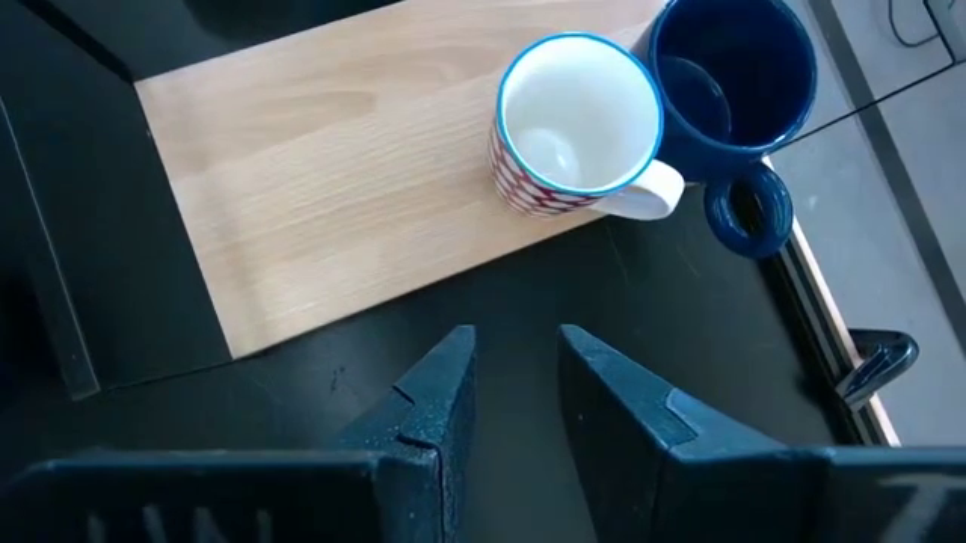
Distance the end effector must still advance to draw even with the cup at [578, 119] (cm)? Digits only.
23
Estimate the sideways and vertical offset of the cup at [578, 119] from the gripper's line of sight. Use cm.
right 5, then up 4
